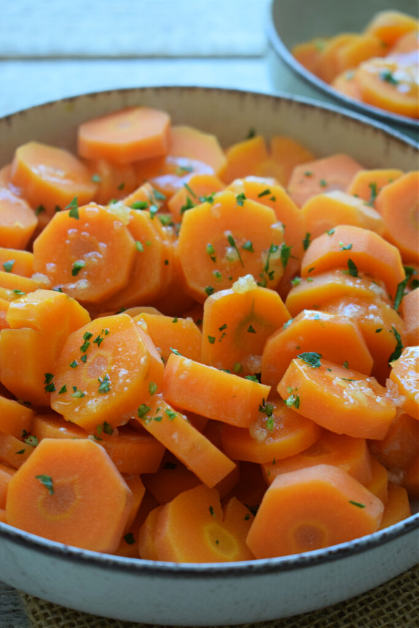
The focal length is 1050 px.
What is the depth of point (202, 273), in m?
0.30
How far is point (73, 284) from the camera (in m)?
0.30
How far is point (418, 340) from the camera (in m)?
0.29
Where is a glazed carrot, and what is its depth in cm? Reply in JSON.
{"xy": [313, 513], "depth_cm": 24.5}
